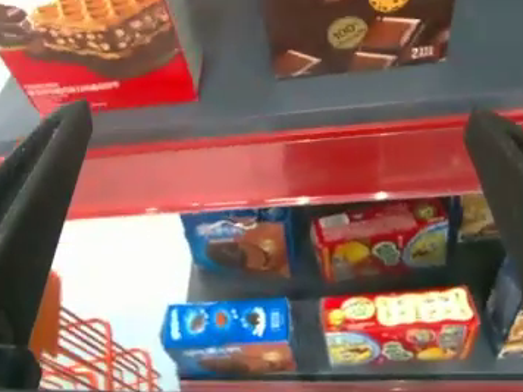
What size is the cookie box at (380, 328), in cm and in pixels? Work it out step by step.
Actual size ≈ 14.8 cm
Edge pixels: (325, 333), (478, 321)
Size in the image = √((478 - 325)² + (333 - 321)²) = 153 px
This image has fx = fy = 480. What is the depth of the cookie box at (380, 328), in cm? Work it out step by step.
Depth = focal length · actual size / size in the image = 480 · 14.8 / 153 = 46.4 cm
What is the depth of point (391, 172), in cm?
23.5
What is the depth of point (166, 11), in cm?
22.3
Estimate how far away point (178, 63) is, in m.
0.244
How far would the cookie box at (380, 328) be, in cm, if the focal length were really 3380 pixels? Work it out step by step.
Depth = focal length · actual size / size in the image = 3380 · 14.8 / 153 = 327.0 cm
